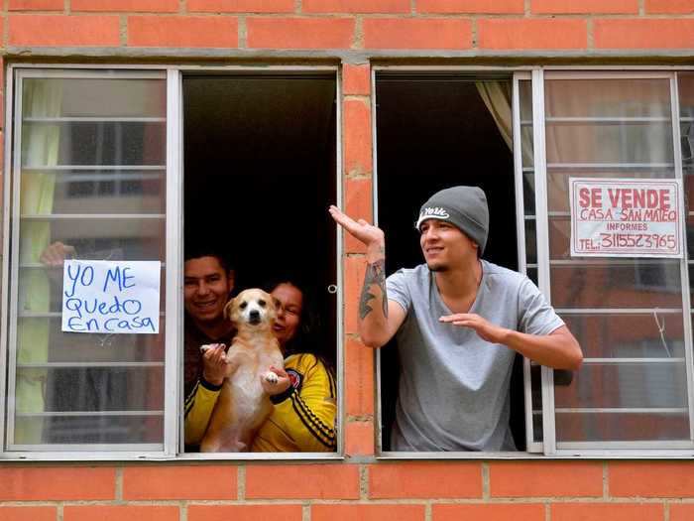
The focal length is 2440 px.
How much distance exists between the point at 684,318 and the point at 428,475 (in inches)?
56.5

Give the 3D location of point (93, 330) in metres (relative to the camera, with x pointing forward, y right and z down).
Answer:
(10.66, -1.11, 0.31)

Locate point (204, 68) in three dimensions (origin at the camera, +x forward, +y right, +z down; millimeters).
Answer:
(11047, -644, -867)

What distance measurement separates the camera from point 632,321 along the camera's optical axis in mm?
10937

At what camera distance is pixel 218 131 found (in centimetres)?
1366

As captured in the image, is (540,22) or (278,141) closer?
(540,22)

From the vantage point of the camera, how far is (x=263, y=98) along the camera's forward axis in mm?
12641

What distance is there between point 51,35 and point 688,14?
2.92m

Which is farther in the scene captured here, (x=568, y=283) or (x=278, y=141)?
(x=278, y=141)

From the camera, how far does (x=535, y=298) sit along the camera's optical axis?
34.8ft

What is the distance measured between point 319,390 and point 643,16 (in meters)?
2.27

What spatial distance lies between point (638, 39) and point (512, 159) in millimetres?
1628

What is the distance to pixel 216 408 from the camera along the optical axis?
10.9 meters

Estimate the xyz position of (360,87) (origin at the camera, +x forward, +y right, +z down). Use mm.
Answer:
(11008, 60, -779)

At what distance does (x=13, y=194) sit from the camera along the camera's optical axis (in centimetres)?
1084

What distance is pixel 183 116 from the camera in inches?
446

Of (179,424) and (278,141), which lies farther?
(278,141)

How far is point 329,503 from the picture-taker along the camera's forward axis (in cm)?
1044

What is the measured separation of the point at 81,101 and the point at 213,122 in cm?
219

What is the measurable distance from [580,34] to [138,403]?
2.64 meters

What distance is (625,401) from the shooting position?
10.8 m
